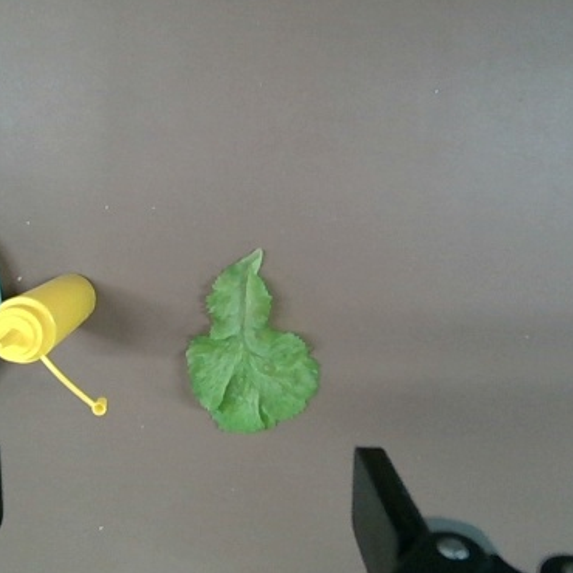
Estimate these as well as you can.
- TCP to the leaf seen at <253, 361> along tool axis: 380 mm
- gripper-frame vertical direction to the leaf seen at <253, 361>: Down
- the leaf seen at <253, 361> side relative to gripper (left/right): Right
